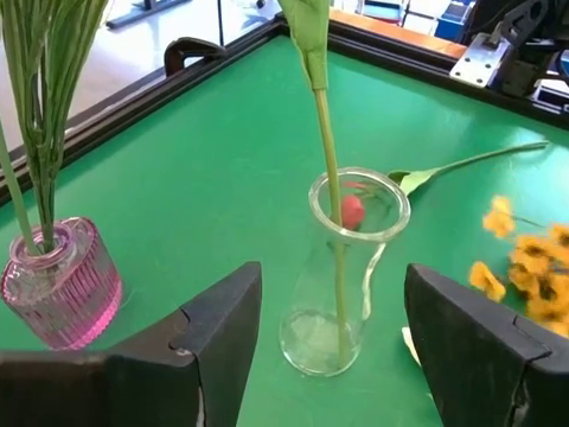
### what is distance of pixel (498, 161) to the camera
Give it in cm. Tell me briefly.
About 45.0 centimetres.

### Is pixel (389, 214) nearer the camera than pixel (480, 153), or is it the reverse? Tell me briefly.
Pixel (389, 214), by the look of it.

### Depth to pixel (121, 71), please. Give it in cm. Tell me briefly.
It's 231.6 centimetres away.

